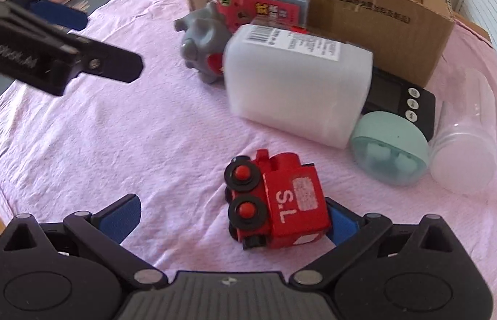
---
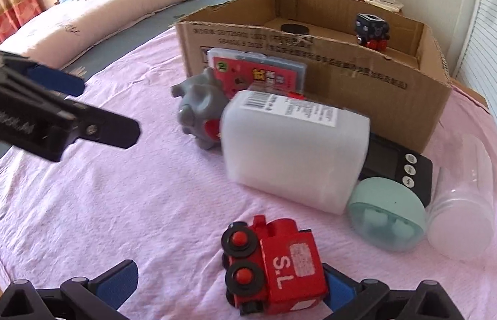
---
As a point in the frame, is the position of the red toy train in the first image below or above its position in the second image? above
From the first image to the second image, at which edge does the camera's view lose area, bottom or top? bottom
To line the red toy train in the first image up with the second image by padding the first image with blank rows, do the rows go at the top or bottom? top
